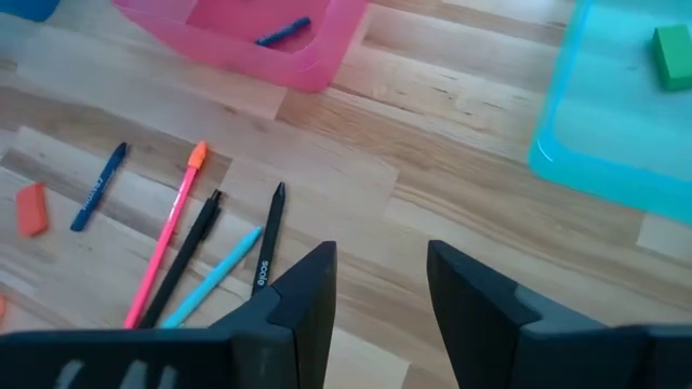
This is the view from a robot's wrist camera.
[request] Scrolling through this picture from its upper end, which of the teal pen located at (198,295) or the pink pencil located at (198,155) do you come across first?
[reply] the pink pencil
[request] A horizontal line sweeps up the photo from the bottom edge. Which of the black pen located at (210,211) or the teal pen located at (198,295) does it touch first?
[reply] the teal pen
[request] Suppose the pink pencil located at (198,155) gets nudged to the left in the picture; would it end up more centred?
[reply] no
